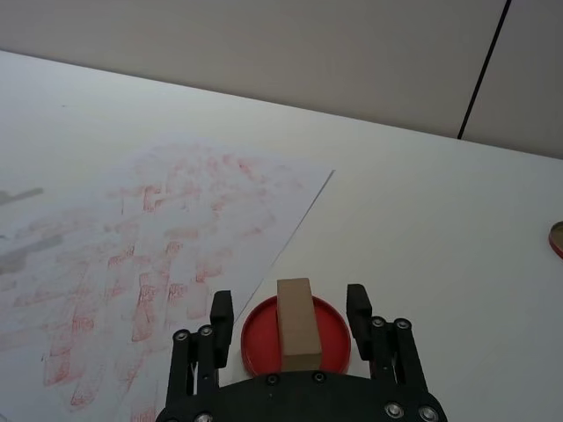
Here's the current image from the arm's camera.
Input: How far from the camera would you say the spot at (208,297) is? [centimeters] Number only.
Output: 23.7
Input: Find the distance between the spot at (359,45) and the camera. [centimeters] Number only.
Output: 41.6
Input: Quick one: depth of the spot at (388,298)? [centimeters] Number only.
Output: 24.1
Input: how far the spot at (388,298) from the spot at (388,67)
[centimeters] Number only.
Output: 29.9
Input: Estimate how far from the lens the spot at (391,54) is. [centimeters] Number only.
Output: 40.8
